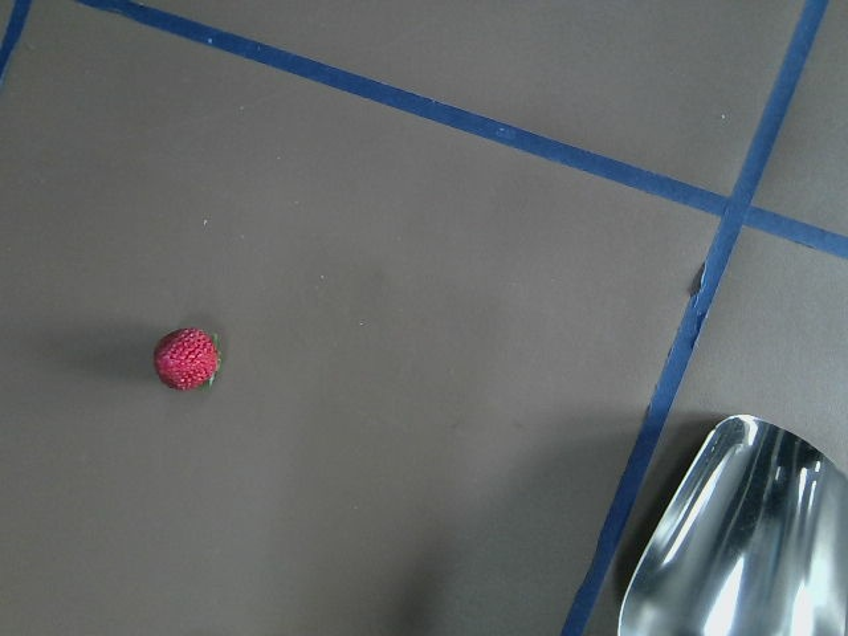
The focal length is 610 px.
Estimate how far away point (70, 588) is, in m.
0.342
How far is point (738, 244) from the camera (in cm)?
30.0
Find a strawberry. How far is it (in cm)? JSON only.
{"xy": [187, 358], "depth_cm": 30.7}
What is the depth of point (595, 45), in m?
0.306
